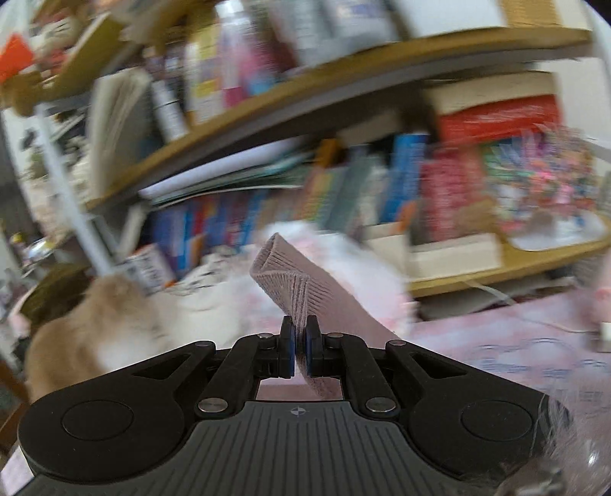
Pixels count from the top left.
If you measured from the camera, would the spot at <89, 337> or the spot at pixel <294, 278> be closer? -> spot at pixel <294, 278>
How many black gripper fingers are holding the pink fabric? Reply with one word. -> Two
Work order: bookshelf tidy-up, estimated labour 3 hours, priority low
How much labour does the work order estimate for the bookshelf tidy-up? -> 3 hours
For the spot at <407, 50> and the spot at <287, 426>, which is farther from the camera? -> spot at <407, 50>
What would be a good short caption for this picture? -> Gripper lifting ribbed pink fabric near cluttered shelves
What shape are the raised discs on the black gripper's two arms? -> Round, like flat circles
